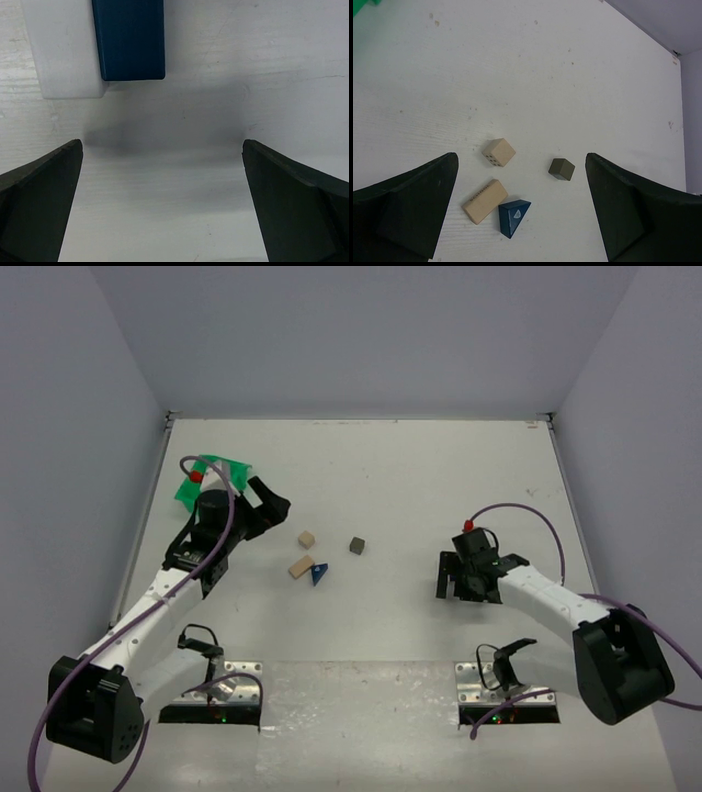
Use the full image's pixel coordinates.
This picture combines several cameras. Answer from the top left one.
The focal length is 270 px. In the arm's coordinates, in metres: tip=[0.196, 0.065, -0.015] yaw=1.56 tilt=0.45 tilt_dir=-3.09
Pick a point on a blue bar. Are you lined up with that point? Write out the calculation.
Blue bar: pixel (129, 8)
Spot straight below the gripper: (164, 137)
Gap right in the image ≈ -0.014 m
Gap up in the image ≈ 0.070 m
Image right, in the arm's axes = (cos(yaw), sin(yaw)) = (cos(1.56), sin(1.56)) = (0.011, 1.000)
Image up, in the arm's axes = (-sin(yaw), cos(yaw)) = (-1.000, 0.011)
Move = gap right · image right + gap up · image up = -0.014 · (0.011, 1.000) + 0.070 · (-1.000, 0.011) = (-0.070, -0.013) m
New position = tip + move = (0.196, 0.065) + (-0.070, -0.013) = (0.126, 0.052) m
Distance to move = √((-0.070)² + (-0.013)²) = 0.071 m
Lined up (within 0.02 m)? 0.071 ≥ 0.02, so no
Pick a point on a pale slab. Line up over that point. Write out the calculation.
Pale slab: pixel (59, 29)
Spot straight below the gripper: (164, 137)
Gap right in the image ≈ -0.045 m
Gap up in the image ≈ 0.063 m
Image right, in the arm's axes = (cos(yaw), sin(yaw)) = (cos(1.56), sin(1.56)) = (0.011, 1.000)
Image up, in the arm's axes = (-sin(yaw), cos(yaw)) = (-1.000, 0.011)
Move = gap right · image right + gap up · image up = -0.045 · (0.011, 1.000) + 0.063 · (-1.000, 0.011) = (-0.063, -0.044) m
New position = tip + move = (0.196, 0.065) + (-0.063, -0.044) = (0.133, 0.021) m
Distance to move = √((-0.063)² + (-0.044)²) = 0.077 m
Lined up before the move (within 0.02 m)? 0.077 ≥ 0.02, so no
